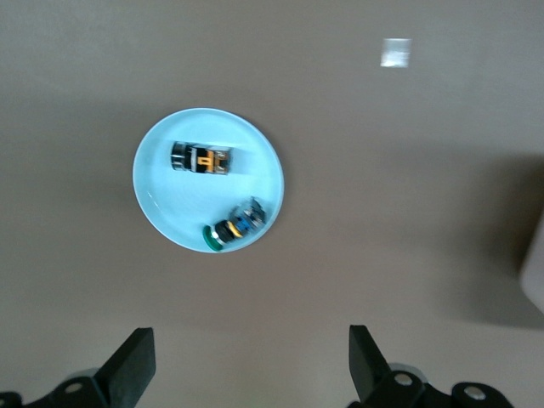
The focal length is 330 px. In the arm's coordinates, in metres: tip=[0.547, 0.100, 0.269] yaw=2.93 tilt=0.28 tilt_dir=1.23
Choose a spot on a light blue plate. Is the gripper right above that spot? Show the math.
Light blue plate: at (182, 201)
Going straight down, the gripper lands at: (273, 182)
Error right in the picture ≈ -0.120 m
Error up in the picture ≈ -0.027 m
Picture right, in the arm's axes = (cos(yaw), sin(yaw)) = (cos(2.93), sin(2.93)) = (-0.978, 0.210)
Picture up, in the arm's axes = (-sin(yaw), cos(yaw)) = (-0.210, -0.978)
Move = error right × picture right + error up × picture up = -0.120 × (-0.978, 0.210) + (-0.027) × (-0.210, -0.978) = (0.123, 0.001) m
Goal = tip + move = (0.547, 0.100) + (0.123, 0.001) = (0.670, 0.101) m
Length of the move = √(0.123² + 0.001²) = 0.123 m
Lined up (within 0.02 m)? 0.123 ≥ 0.02, so no
